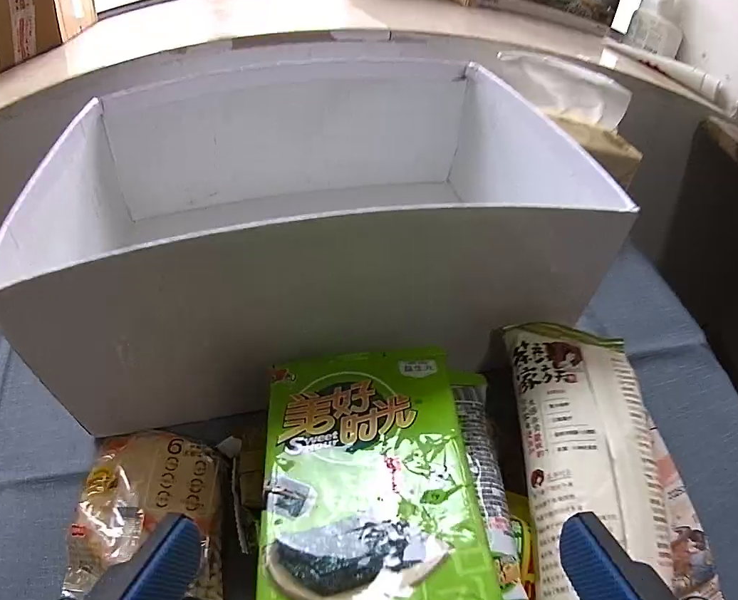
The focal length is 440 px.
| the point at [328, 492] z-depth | 130mm |
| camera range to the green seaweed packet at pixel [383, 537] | 117mm |
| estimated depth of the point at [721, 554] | 170mm |
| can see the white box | 1 |
